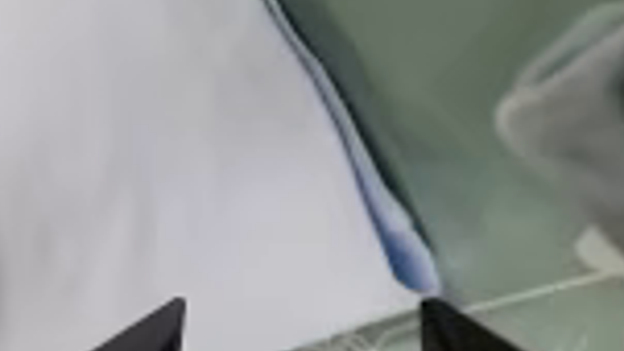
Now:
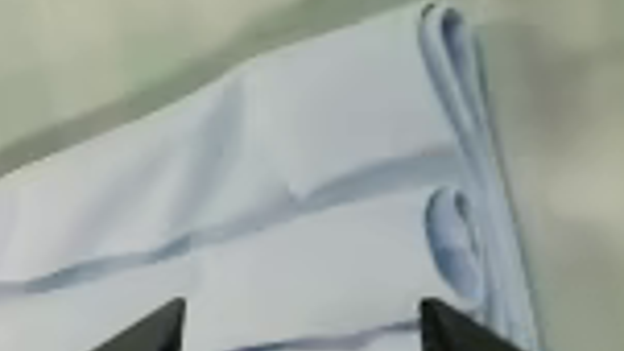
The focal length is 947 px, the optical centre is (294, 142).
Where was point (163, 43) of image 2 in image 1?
out of view
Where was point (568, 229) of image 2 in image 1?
out of view
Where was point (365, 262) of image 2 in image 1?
out of view
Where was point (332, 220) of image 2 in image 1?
out of view
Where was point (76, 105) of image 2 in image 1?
out of view
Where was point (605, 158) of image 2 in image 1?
out of view
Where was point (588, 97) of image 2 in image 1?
out of view
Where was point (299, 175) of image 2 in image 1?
out of view
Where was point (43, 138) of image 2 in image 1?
out of view
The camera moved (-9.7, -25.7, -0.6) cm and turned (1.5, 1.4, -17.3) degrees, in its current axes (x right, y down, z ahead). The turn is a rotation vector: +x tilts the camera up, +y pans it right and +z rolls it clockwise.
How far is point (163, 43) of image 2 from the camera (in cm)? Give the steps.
Match in image 1: out of view, so can't triangulate
Depth ≈ 29.1 cm
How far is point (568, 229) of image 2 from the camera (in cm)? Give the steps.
Match in image 1: out of view, so can't triangulate
Depth ≈ 21.5 cm
